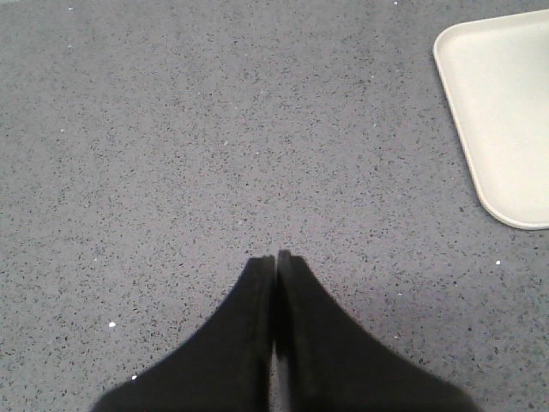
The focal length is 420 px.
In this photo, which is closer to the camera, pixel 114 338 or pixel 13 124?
pixel 114 338

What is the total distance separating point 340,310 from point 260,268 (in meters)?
0.030

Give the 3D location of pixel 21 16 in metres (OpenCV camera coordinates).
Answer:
(-0.350, -0.235, 0.585)

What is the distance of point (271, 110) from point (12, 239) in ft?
0.910

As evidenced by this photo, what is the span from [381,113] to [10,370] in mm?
386

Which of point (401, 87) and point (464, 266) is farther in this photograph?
point (401, 87)

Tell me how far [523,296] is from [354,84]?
0.238m

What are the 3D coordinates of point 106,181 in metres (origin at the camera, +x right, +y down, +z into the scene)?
(-0.166, -0.005, 0.416)

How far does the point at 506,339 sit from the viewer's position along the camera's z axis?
0.288m

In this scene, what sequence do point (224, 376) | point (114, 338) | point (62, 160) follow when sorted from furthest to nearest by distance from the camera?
1. point (62, 160)
2. point (114, 338)
3. point (224, 376)

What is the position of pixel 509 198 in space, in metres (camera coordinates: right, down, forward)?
(0.185, 0.009, 0.335)

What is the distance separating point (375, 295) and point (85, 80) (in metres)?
0.403

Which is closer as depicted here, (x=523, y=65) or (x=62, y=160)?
(x=523, y=65)

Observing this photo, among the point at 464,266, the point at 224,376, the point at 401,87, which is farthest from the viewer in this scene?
the point at 401,87

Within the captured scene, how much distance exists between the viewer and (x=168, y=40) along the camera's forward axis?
0.505 meters

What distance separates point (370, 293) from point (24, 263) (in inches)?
12.14

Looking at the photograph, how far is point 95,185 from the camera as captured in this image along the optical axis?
41.6 cm

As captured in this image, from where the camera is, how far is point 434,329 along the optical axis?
299 millimetres

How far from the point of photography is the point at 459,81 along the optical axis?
15.69 inches

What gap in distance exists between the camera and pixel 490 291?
304 millimetres

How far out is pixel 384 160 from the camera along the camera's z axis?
0.373 meters

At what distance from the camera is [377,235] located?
1.116 ft

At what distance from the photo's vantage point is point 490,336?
29.0cm
